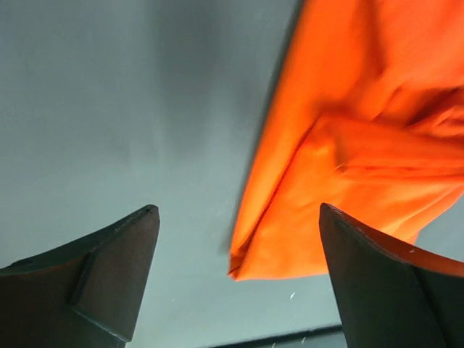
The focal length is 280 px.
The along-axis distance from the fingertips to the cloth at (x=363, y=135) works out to 3.8 centimetres.
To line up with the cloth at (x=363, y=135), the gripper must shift right.
